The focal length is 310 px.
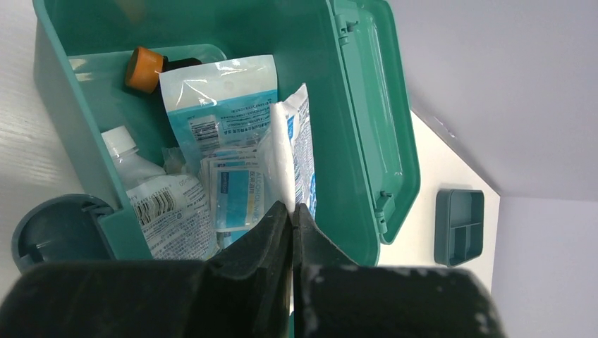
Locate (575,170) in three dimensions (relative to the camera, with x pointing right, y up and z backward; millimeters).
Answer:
(568, 5, -631)

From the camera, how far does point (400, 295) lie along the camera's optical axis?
3.1 centimetres

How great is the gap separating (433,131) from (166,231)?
552mm

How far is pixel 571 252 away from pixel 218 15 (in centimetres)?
103.2

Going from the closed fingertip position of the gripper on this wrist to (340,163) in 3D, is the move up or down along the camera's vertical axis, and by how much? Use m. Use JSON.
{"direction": "up", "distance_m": 0.023}

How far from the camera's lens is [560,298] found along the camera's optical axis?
2.619 ft

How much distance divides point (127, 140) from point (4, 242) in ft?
0.309

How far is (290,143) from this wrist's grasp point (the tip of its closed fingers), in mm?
35

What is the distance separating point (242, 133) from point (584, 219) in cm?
100.5

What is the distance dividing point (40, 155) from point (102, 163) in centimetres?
12.2

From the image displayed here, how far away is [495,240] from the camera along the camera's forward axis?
908 mm

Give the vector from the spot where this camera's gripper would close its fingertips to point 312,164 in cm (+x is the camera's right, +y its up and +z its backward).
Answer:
(1.0, 2.1, -2.8)

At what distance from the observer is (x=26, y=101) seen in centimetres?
19.1

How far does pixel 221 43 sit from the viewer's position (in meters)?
0.269

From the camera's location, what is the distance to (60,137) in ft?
0.662

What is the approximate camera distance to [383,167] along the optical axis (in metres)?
0.359

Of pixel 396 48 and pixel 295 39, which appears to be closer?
pixel 295 39

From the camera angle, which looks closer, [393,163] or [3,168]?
[3,168]

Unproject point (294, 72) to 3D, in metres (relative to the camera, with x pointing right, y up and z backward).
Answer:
(-0.007, 0.078, -0.238)

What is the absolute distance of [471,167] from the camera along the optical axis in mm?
748

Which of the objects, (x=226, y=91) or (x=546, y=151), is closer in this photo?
(x=226, y=91)

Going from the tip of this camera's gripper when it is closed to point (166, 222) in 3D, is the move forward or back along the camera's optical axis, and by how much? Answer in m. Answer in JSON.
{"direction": "forward", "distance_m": 0.025}

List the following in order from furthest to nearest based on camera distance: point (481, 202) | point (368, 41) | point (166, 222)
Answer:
1. point (481, 202)
2. point (368, 41)
3. point (166, 222)

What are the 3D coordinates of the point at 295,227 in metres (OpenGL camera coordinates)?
(-0.003, -0.021, -0.114)

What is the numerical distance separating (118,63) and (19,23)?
0.054 m

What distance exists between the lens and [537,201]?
0.896 m

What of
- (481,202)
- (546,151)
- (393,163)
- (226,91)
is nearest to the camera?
(226,91)
